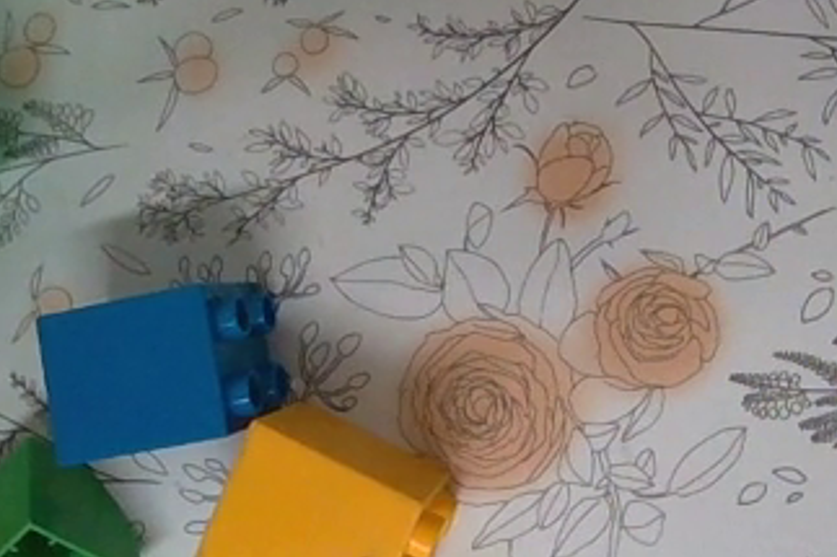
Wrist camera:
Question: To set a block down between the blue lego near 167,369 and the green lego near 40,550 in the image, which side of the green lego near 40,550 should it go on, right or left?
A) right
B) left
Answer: A

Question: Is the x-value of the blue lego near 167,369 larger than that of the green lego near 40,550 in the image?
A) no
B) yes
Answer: B

